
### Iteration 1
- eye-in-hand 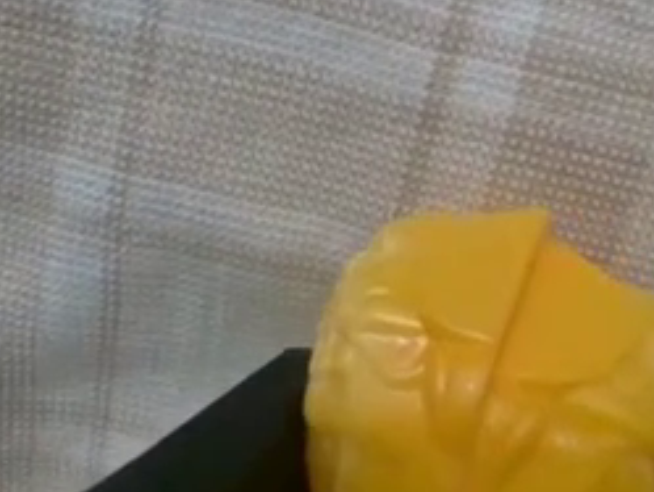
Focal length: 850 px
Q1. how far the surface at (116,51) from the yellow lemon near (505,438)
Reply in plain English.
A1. About 7.2 centimetres apart.

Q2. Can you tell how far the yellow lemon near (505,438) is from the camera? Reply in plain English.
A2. Roughly 7.9 centimetres from the viewpoint.

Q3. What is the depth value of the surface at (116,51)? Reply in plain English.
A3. Looks like 11.6 centimetres.


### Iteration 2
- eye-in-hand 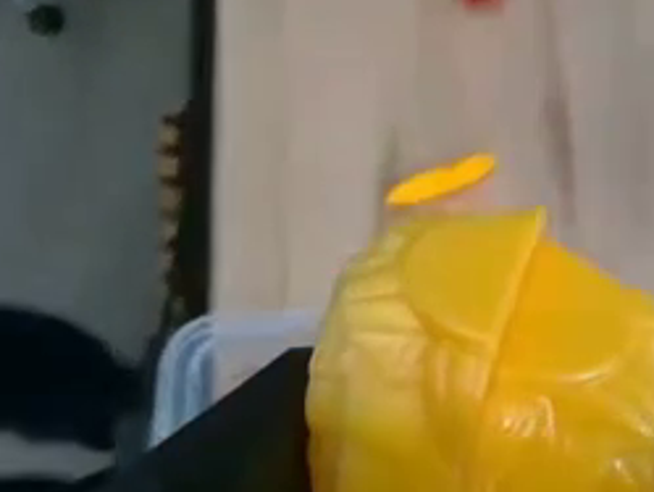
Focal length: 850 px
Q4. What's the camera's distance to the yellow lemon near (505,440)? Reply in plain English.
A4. It's roughly 8.1 centimetres from the lens.

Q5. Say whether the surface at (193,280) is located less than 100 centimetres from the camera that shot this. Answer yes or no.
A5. yes


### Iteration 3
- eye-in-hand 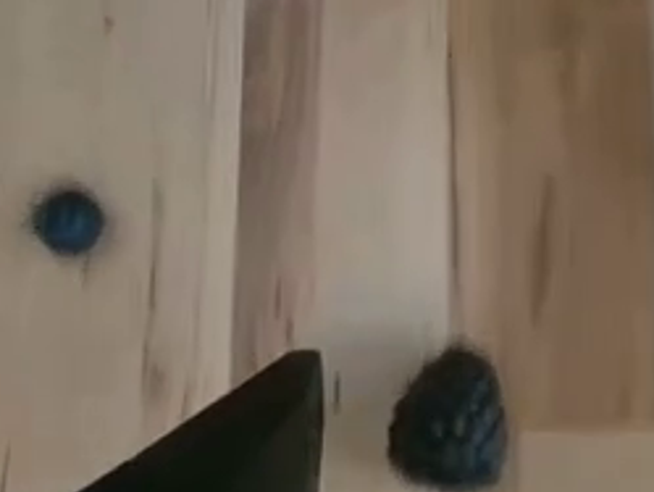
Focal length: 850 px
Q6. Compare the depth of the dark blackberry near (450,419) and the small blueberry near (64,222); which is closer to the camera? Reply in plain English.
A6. The dark blackberry is nearer the lens.

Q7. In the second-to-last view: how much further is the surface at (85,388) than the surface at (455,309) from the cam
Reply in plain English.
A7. 95.3 centimetres, approximately.

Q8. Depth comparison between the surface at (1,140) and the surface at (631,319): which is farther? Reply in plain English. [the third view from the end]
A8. I think the surface at (1,140).


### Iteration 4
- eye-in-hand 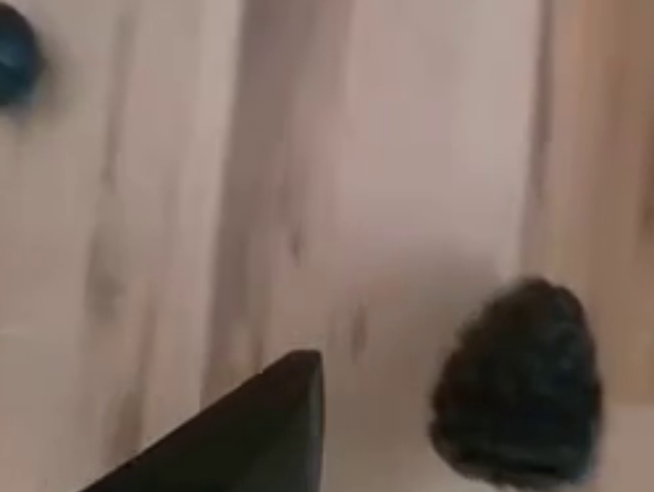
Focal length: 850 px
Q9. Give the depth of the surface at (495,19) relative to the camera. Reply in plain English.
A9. Looks like 12.4 centimetres.

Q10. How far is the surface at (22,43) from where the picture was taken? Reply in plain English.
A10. It's 12.7 centimetres away.

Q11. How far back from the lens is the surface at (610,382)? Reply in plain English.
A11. The surface at (610,382) sits about 11.9 centimetres away.

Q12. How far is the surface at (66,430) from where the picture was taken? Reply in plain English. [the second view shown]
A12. That's 100.5 centimetres.


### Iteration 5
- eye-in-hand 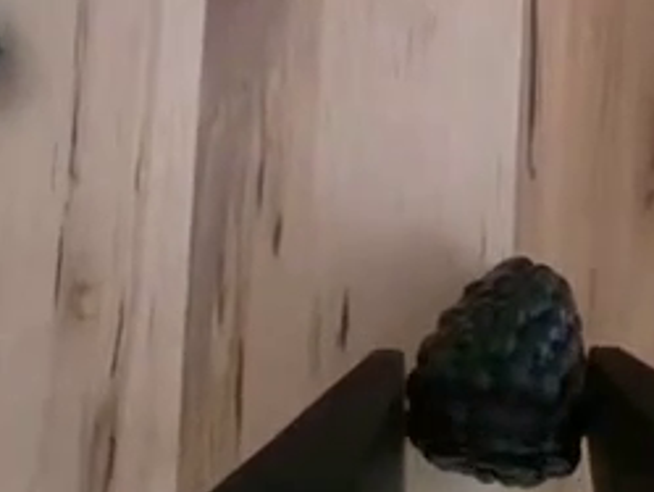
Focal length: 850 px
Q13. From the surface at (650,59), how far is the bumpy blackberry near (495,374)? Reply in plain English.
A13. Roughly 5.0 centimetres.

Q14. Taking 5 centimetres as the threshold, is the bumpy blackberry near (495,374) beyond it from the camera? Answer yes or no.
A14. yes

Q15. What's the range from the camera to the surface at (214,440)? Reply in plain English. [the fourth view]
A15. It's 8.1 centimetres away.


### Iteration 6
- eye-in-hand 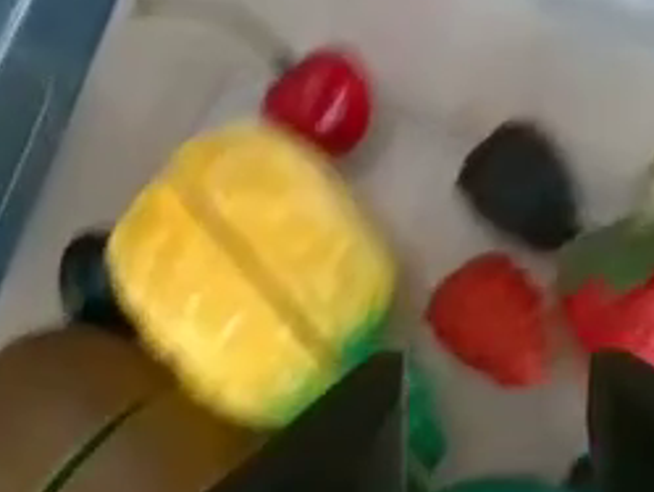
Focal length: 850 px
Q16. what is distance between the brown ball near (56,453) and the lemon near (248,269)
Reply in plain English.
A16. I'd say 4.8 centimetres.

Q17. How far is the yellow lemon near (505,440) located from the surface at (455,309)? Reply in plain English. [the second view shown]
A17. Roughly 1.4 centimetres.

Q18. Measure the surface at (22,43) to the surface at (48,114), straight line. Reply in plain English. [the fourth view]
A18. approx 1.1 centimetres

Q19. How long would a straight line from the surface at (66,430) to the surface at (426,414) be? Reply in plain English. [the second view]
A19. Best guess: 98.8 centimetres.

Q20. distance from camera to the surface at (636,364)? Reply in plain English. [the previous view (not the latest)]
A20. Depth: 9.7 centimetres.

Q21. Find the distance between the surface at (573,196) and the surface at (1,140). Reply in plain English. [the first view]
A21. Best guess: 7.9 centimetres.

